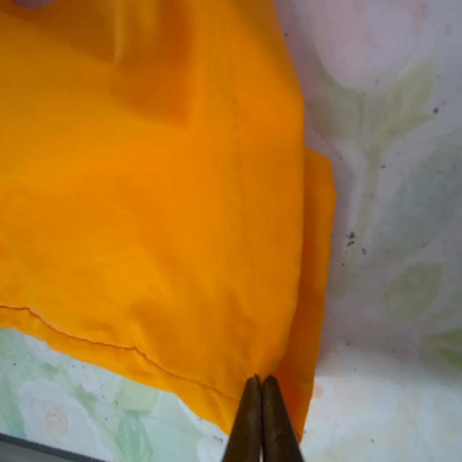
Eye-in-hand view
What's the depth to the shorts near (x=98, y=180), in centimetres? Answer in a sentence.
=> Looking through the camera, the shorts near (x=98, y=180) are about 11.5 cm away.
Where does the shorts near (x=98, y=180) sit, left or right, with respect to the gripper? Answer in a sentence.
=> Compared with the jaws, the shorts near (x=98, y=180) are off to the left.
camera image wise should i go up or down to be aiming at the shorts near (x=98, y=180)
Answer in a sentence.
=> To face the shorts near (x=98, y=180) head-on, the arm should shift in its camera frame up.
